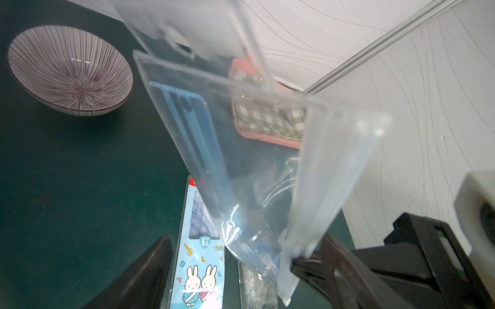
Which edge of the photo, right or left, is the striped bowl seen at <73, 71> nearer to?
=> left
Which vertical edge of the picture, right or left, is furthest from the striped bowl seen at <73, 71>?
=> right
